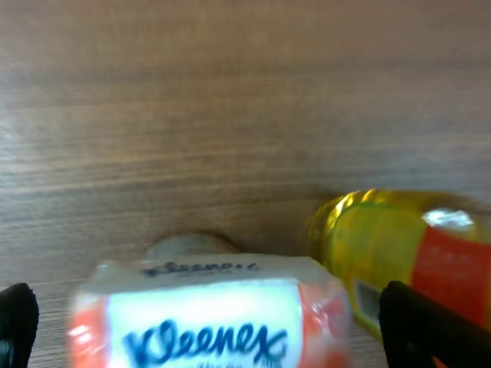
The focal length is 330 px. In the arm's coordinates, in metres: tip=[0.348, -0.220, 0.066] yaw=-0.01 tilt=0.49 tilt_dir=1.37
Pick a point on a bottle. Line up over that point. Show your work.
Bottle: pixel (390, 235)
Going straight down, the gripper lands at: (194, 255)
Gap right in the picture ≈ 0.065 m
Gap up in the picture ≈ 0.017 m
Picture right, in the arm's axes = (cos(yaw), sin(yaw)) = (cos(-0.01), sin(-0.01)) = (1.000, -0.010)
Picture up, in the arm's axes = (-sin(yaw), cos(yaw)) = (0.010, 1.000)
Move = gap right * picture right + gap up * picture up = 0.065 * (1.000, -0.010) + 0.017 * (0.010, 1.000) = (0.065, 0.016) m
Target = tip + move = (0.348, -0.220) + (0.065, 0.016) = (0.413, -0.204) m
Distance to move = sqrt(0.065^2 + 0.016^2) = 0.067 m
Already lined up (within 0.02 m)? 0.067 >= 0.02, so no
